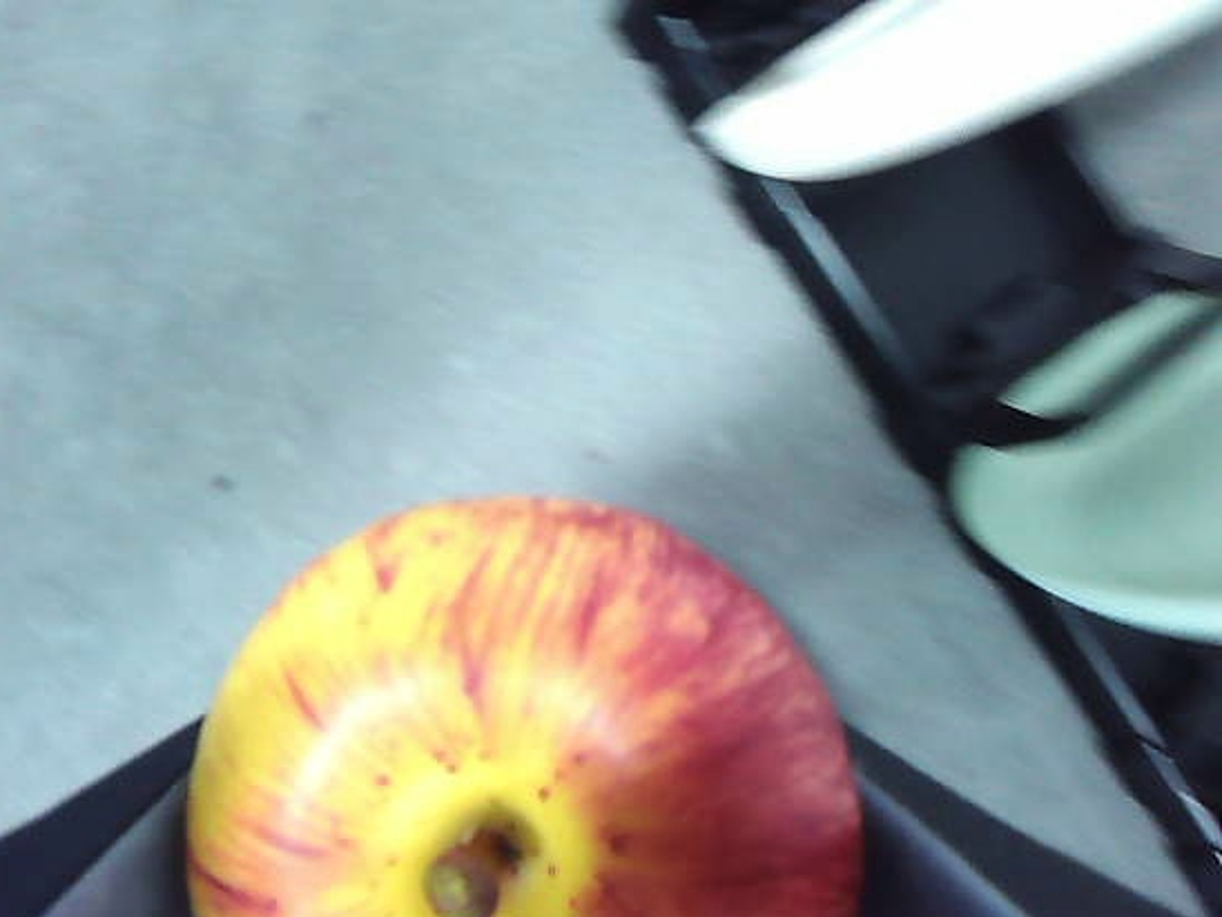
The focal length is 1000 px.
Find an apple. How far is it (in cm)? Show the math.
Location: (527, 784)
Opposite edges: (190, 785), (852, 785)
Span in the image = 852 - 190 = 662 px
True span ≈ 6.1 cm
Distance from the camera = focal length * true span / span in the image = 1000 * 6.1 / 662 = 9.2 cm
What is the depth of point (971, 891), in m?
0.09
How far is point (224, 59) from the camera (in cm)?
32.2
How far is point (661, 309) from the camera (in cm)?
34.3
